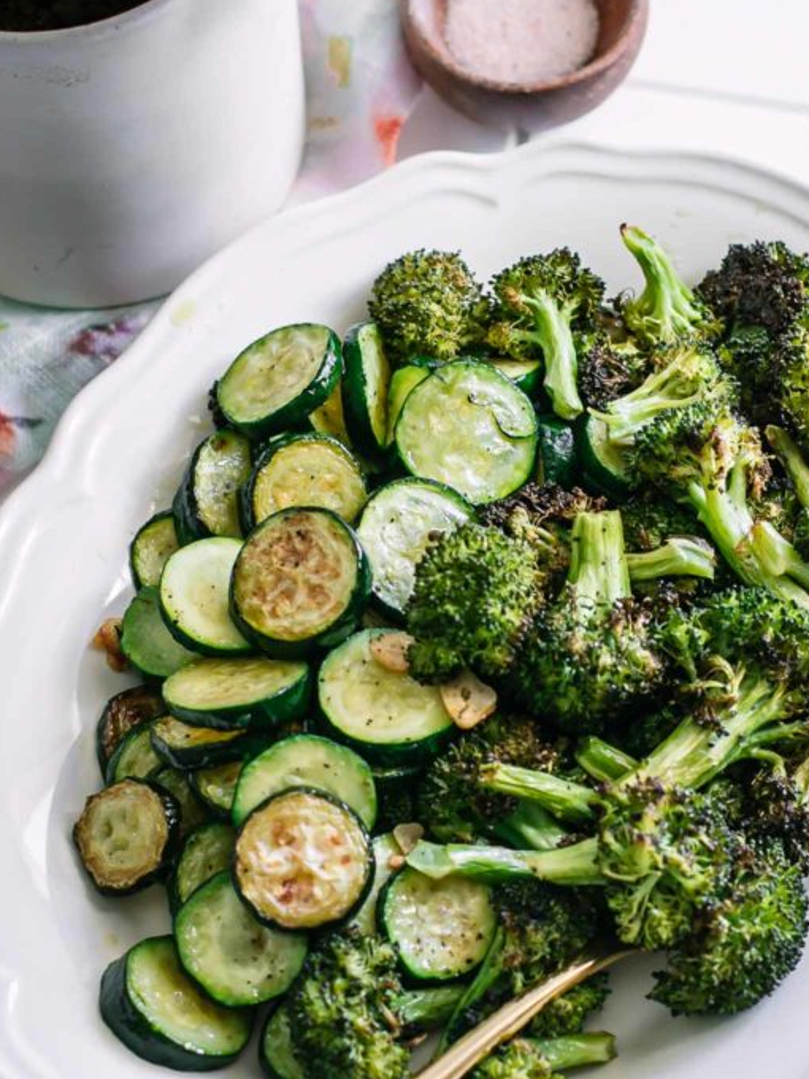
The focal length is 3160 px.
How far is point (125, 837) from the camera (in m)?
0.832
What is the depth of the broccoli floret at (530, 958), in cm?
81.2
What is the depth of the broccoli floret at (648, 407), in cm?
86.7
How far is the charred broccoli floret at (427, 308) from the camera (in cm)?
88.2
